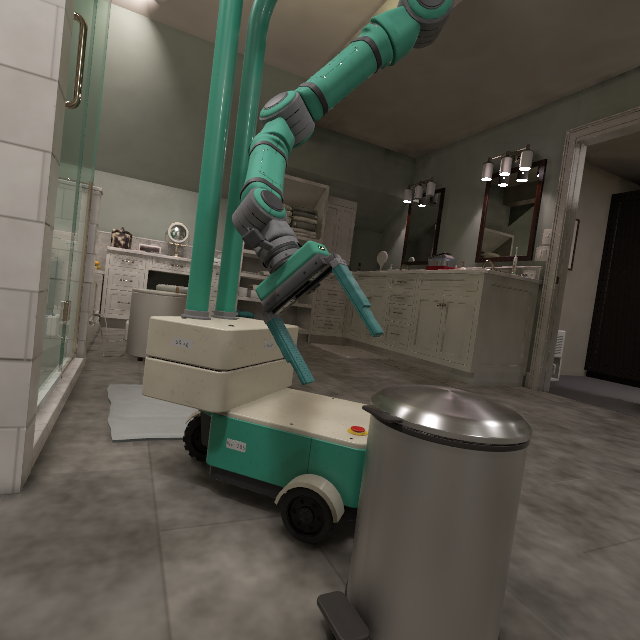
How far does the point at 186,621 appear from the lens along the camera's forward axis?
61.3 centimetres

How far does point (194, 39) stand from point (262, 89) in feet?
2.14

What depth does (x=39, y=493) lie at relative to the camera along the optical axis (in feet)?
2.98

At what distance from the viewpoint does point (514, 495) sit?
1.879 feet

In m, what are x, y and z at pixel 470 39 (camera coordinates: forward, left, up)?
(2.790, -1.042, 1.942)

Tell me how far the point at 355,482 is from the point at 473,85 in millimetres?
3575

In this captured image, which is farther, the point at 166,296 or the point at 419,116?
the point at 419,116

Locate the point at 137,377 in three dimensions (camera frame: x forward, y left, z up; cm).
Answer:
(207.3, 93.9, -29.6)

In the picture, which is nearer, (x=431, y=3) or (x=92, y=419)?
(x=431, y=3)

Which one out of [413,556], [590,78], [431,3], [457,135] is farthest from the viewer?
[457,135]

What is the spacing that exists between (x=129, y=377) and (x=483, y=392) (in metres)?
2.33

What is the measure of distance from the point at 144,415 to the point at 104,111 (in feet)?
10.77

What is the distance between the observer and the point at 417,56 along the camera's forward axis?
10.002 ft

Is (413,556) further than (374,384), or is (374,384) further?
(374,384)

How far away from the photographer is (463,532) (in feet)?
1.79

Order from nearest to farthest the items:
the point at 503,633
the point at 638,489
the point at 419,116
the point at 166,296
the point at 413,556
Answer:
the point at 413,556 → the point at 503,633 → the point at 638,489 → the point at 166,296 → the point at 419,116

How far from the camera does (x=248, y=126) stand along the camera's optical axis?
119.6 cm

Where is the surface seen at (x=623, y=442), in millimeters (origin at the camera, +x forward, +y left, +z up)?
(2007, -1511, -610)

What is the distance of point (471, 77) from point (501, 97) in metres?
0.42

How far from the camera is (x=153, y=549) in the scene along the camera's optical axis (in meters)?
0.77

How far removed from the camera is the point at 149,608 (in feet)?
2.06

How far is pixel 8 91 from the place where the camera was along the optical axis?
0.82m

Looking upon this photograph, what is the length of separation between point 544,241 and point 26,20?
355.2cm
